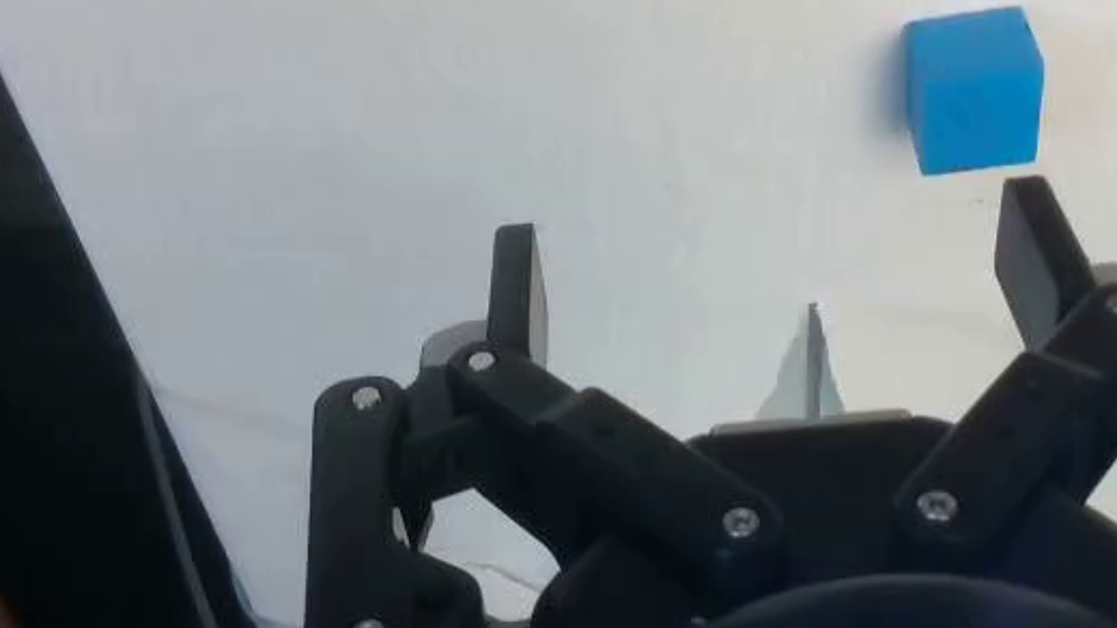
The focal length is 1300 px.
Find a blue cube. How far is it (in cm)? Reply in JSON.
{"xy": [976, 84], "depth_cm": 54.2}
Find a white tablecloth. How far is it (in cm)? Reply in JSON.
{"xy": [457, 67], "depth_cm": 59.9}
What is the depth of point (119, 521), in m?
1.303
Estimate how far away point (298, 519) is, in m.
0.839
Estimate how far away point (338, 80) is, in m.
0.605
